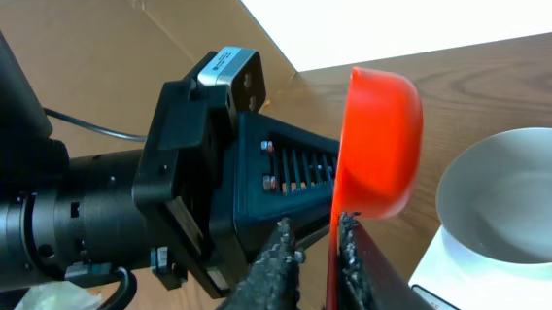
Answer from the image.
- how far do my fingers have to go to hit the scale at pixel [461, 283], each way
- Right by 13 cm, then down by 15 cm, then forward by 12 cm
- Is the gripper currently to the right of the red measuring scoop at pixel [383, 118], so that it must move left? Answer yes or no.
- No
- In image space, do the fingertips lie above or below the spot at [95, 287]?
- Above
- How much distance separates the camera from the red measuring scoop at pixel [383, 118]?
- About 10 cm
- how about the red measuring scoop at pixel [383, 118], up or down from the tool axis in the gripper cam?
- Up
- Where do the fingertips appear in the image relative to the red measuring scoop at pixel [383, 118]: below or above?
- Below
